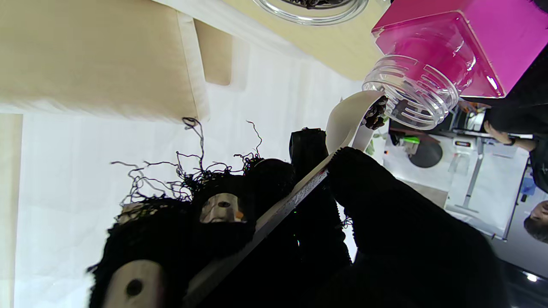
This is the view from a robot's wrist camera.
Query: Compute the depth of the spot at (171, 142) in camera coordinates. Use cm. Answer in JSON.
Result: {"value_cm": 45.5}
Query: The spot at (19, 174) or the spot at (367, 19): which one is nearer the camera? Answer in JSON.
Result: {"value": "spot at (19, 174)"}
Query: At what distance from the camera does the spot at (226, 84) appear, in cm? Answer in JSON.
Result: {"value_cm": 52.7}
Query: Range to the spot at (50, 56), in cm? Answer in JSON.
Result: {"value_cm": 32.6}
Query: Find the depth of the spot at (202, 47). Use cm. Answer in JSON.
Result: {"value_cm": 48.0}
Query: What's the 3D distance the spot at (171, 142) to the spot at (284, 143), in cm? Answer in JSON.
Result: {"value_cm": 32.9}
